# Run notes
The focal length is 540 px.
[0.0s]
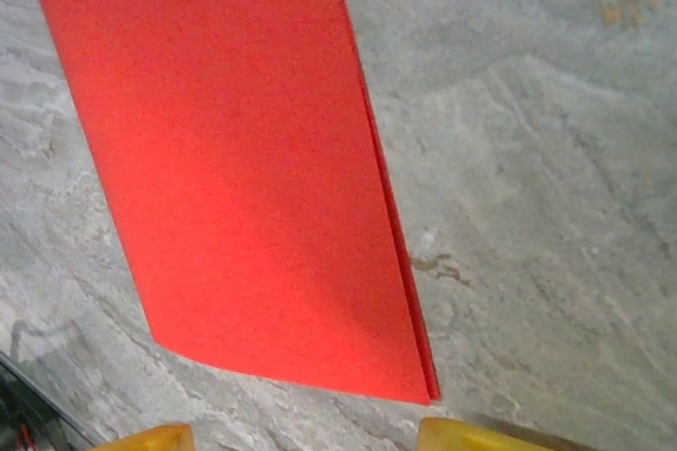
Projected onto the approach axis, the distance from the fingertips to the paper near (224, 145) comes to 1.7 in.
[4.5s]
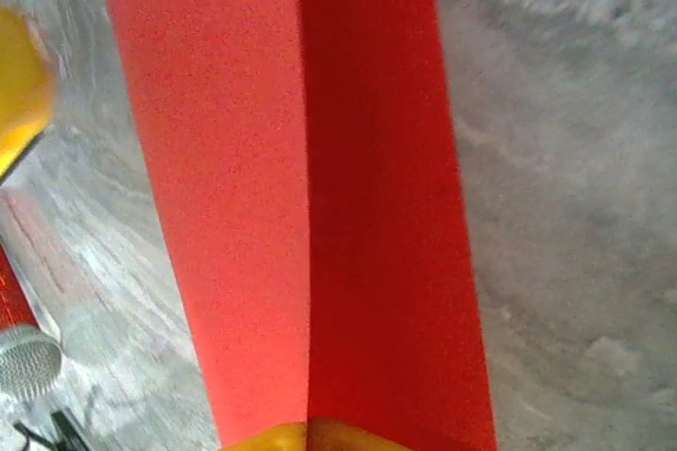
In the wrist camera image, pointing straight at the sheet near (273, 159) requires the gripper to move up.
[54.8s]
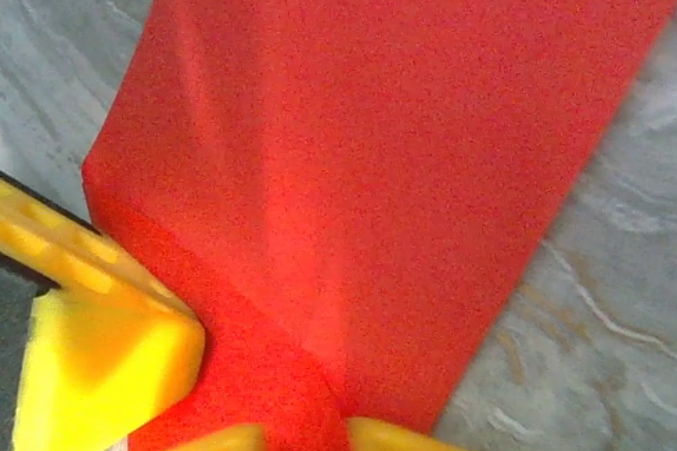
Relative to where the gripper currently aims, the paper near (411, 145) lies 0.7 in to the right and 1.9 in up.
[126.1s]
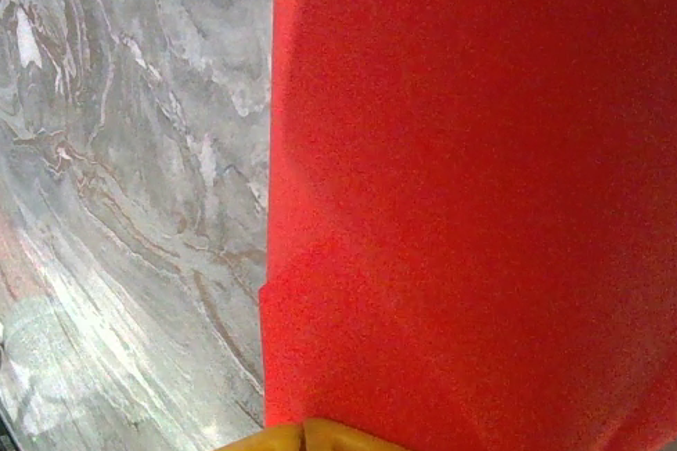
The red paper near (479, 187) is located 2.3 in from the end effector's fingertips.
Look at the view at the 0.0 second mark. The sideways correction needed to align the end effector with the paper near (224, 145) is 0.7 in to the left.
